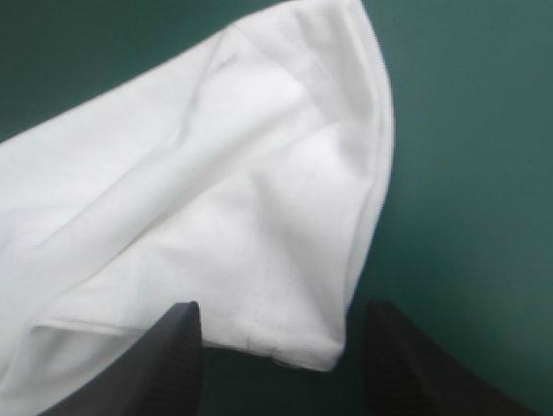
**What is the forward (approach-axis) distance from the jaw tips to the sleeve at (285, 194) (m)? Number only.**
0.018

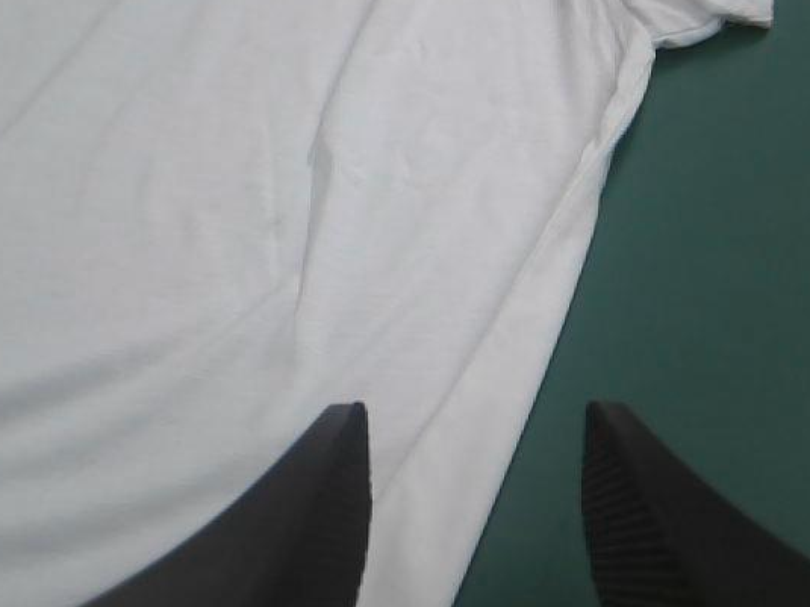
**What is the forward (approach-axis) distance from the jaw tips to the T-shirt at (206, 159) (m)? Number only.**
0.243

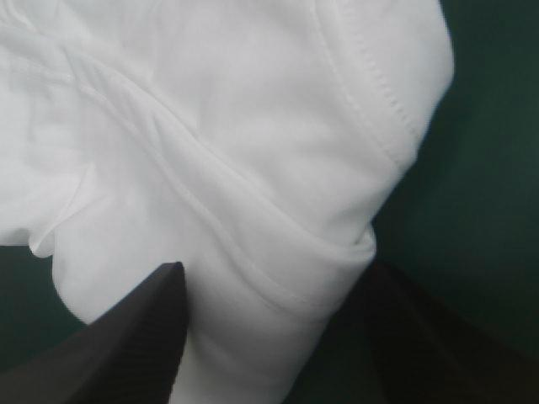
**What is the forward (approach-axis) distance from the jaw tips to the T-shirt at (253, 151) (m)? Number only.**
0.006

